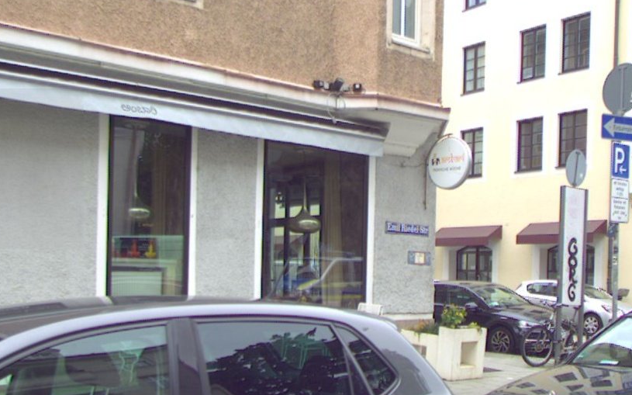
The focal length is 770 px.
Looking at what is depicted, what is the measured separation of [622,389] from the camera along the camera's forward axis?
4799mm

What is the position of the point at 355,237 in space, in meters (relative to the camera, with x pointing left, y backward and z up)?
(-0.62, -12.16, -0.61)

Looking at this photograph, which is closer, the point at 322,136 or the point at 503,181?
the point at 322,136

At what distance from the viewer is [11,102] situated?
8495mm

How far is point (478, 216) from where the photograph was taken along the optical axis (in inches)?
1176

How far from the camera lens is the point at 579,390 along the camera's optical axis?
471 cm

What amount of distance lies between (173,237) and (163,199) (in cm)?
54

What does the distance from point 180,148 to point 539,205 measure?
20184mm

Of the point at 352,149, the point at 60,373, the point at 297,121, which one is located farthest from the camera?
the point at 352,149

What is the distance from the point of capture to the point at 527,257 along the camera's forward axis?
1100 inches

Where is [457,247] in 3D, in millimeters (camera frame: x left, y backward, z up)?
(-5651, -31041, -1984)

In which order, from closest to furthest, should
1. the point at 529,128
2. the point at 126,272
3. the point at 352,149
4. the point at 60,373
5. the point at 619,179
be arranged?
the point at 60,373 < the point at 126,272 < the point at 352,149 < the point at 619,179 < the point at 529,128

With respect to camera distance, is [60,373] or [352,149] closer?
[60,373]

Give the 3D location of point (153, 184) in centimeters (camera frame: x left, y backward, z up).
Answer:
(216, -1026, 16)

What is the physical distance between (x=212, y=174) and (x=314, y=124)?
5.47ft

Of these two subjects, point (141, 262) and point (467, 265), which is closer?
point (141, 262)

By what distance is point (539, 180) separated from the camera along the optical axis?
1097 inches

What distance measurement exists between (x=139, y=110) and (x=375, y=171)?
165 inches

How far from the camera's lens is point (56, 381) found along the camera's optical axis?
3.31 m

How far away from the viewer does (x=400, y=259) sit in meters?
12.3

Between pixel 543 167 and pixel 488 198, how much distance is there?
2.60 metres

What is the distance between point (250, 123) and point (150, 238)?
193 cm

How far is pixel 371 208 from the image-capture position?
11.9 metres
